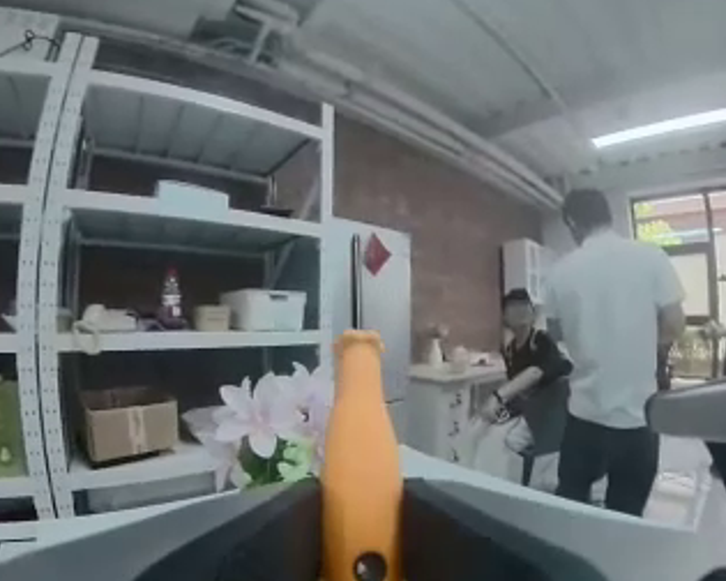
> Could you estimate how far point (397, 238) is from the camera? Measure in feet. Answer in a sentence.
The range from the camera to point (397, 238) is 5.6 ft.
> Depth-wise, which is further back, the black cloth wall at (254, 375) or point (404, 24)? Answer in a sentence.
I don't see the black cloth wall anywhere in the frame.
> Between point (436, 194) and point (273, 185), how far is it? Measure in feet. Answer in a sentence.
In the real scene, point (273, 185) and point (436, 194) are separated by 5.2 ft, point to point.
